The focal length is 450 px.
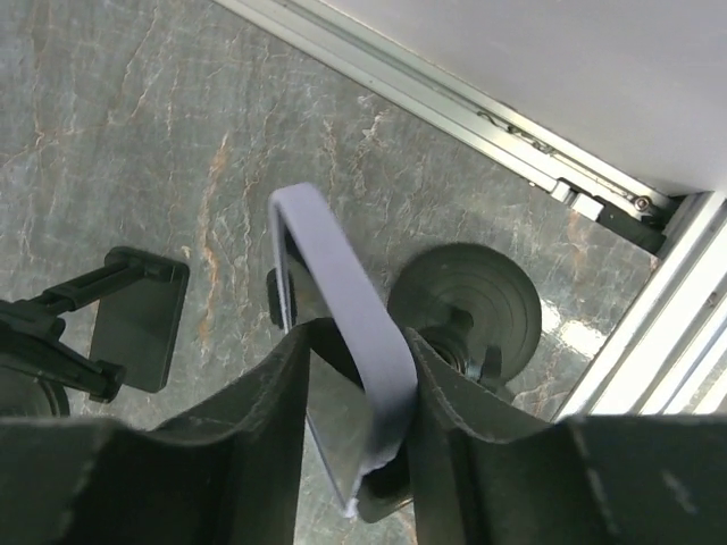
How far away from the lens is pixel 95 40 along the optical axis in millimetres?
364

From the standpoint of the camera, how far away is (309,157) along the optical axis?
349 millimetres

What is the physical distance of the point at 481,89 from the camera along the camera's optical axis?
35.4 cm

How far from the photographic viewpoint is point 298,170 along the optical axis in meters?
0.351

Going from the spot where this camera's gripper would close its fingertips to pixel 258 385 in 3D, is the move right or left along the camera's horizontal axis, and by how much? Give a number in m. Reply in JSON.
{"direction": "left", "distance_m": 0.020}

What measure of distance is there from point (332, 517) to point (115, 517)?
1.248 feet

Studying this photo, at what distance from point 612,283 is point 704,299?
6.4cm

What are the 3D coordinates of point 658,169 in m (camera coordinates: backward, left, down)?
(-0.318, -0.215, -0.075)

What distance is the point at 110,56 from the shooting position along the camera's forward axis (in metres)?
0.363

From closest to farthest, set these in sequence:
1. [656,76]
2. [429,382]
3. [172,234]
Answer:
[429,382], [656,76], [172,234]

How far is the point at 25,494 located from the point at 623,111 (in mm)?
323

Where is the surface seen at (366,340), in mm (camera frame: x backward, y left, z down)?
(-116, -1, 17)

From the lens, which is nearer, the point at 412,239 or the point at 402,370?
the point at 402,370

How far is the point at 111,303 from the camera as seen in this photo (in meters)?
0.372

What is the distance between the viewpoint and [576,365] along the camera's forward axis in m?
0.335

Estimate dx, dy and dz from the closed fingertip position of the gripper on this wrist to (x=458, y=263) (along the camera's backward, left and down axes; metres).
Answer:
(-0.182, -0.074, -0.028)

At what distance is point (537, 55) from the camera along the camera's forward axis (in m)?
0.263

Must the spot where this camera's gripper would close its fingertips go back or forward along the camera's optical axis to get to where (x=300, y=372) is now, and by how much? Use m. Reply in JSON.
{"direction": "back", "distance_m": 0.029}

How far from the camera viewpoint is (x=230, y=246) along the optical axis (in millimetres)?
363

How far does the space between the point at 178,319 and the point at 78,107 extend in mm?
198

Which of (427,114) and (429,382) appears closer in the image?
(429,382)

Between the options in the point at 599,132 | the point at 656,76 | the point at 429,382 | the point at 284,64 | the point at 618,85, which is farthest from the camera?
the point at 284,64

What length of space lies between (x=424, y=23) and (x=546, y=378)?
0.899 ft

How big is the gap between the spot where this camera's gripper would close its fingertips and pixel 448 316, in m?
0.193

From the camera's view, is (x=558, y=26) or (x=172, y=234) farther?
(x=172, y=234)

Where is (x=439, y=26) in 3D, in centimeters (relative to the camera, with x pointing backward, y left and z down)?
(-29.8, -5.2, -16.7)

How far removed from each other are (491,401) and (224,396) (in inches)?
2.05
